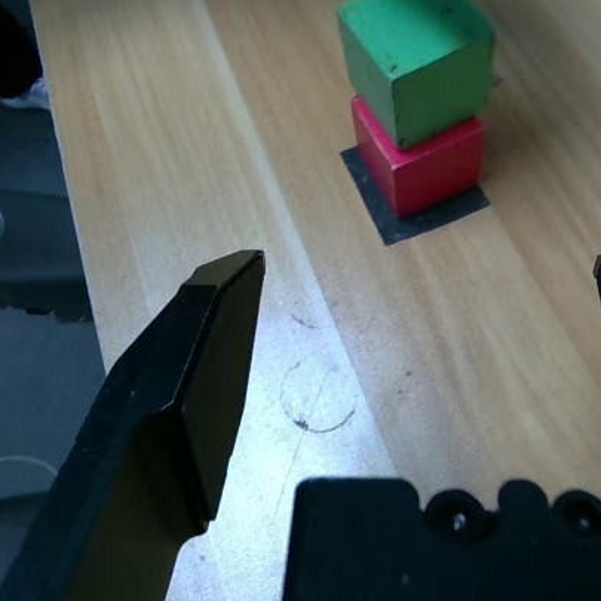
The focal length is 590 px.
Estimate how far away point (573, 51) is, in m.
0.291
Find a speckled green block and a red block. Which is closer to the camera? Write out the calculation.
Speckled green block: pixel (416, 43), depth ≈ 20.0 cm
Red block: pixel (420, 177), depth ≈ 23.6 cm
Depths: 20.0 < 23.6
Closer: speckled green block
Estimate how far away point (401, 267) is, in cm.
24.4
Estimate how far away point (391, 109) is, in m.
0.209
